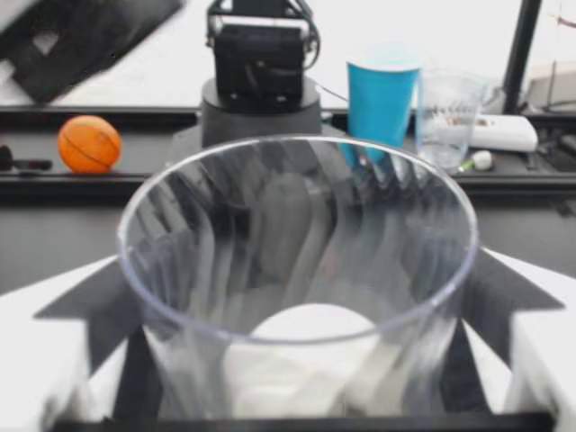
**Question:** I want to know how far the blue cup is from the camera.
**Answer:** around 0.619 metres

**Question:** What's the actual width across the orange ball?
**Answer:** around 0.063 metres

**Question:** Find the depth of the orange ball.
**Answer:** around 0.590 metres

**Question:** What is the true 3D distance from the orange ball near (88, 145) to the blue cup near (382, 94)?
**Answer:** around 0.313 metres

